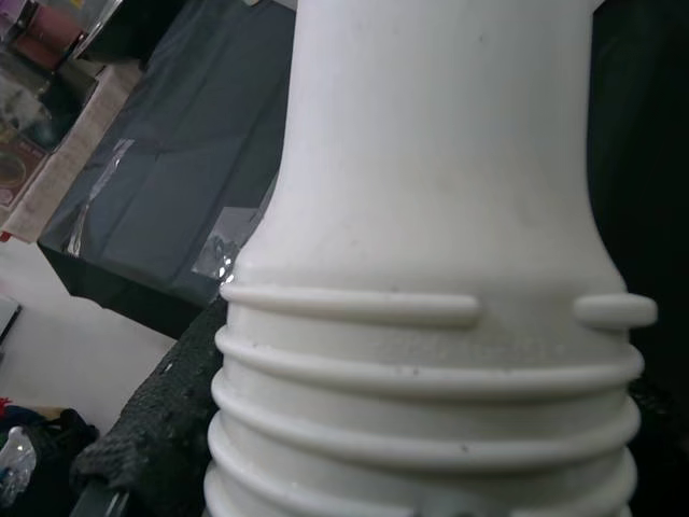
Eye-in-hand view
### How far into the scene is pixel (50, 167), counting from the camera, in centimeters? Number only.
106.2

### What depth does the camera see pixel (198, 387) at, in centimeters? Number only.
6.6

### Estimate depth: pixel (2, 178). (Unit: centimeters) Number only.
103.5

